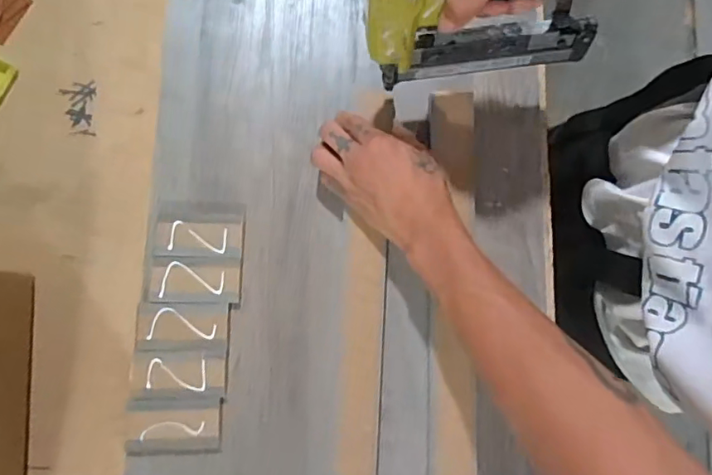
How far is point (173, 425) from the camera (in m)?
0.442
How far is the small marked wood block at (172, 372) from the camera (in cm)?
45.3
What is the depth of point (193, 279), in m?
0.464
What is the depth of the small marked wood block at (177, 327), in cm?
45.9
